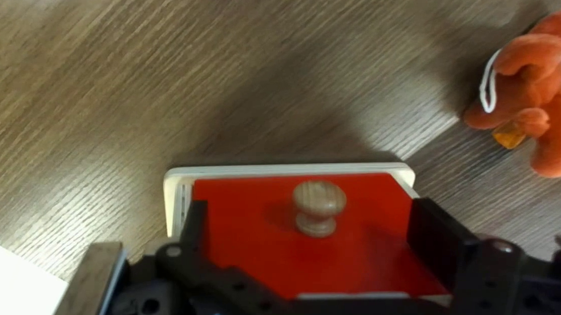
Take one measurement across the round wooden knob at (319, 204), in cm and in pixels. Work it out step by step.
Real size ≈ 2.5 cm
Opposite edges: (319, 180), (319, 237)
Size in pixels = 237 − 180 = 57 px
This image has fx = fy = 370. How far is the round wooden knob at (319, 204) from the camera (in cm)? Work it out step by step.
Distance from the camera = focal length × real size ÷ size in pixels = 370 × 2.5 ÷ 57 = 16.2 cm
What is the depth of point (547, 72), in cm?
16.2
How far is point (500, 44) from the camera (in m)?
0.193
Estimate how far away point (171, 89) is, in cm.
18.9
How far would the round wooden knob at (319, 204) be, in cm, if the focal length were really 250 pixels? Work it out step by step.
Distance from the camera = focal length × real size ÷ size in pixels = 250 × 2.5 ÷ 57 = 11.0 cm
